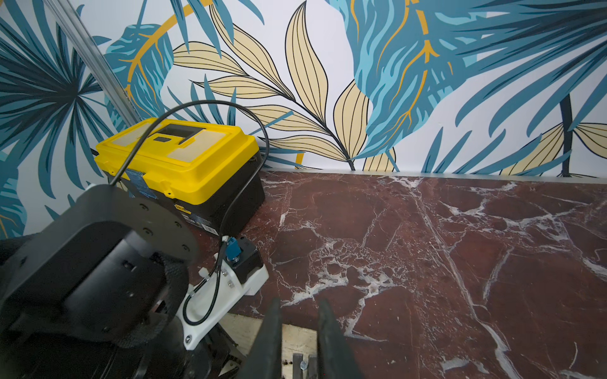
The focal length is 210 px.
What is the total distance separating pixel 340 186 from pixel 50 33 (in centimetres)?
75.9

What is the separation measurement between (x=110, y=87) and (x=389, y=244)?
2.653 ft

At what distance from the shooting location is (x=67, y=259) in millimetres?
100

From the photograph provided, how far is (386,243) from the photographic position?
1.267 feet

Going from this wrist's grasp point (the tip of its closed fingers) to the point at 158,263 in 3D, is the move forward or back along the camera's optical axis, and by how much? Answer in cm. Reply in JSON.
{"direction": "forward", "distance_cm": 2.6}

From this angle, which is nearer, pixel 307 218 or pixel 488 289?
pixel 488 289

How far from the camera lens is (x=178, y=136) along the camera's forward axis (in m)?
0.44

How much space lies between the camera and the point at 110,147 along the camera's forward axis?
45.5 centimetres

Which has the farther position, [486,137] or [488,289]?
[486,137]

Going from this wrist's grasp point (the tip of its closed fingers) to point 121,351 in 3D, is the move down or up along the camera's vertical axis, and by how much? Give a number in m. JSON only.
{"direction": "down", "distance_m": 0.052}

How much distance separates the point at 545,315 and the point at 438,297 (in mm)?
122

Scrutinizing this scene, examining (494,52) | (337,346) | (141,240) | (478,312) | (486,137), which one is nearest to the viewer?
(337,346)

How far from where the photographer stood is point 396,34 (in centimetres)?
38.9

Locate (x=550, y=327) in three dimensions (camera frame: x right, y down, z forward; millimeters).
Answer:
(315, 165, 266)

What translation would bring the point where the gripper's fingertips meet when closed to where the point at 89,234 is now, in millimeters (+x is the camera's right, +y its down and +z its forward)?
(-101, -29, 7)

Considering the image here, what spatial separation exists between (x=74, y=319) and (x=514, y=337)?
1.409 feet

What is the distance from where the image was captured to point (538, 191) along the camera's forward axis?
41.5cm

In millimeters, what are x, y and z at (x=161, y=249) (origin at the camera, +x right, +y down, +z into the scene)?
(-78, 33, 121)

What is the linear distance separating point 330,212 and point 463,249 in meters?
0.24

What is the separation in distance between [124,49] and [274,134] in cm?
42.9

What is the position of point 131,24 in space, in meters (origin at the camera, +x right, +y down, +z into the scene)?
(-0.392, -0.355, 0.501)

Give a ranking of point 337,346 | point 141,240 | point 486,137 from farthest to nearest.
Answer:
1. point 486,137
2. point 141,240
3. point 337,346

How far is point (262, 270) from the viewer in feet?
0.74

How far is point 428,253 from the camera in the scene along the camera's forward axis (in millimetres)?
359

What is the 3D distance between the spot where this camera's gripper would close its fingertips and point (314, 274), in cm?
28.6

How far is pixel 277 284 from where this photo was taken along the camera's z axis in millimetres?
364

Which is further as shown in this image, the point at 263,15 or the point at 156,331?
the point at 263,15
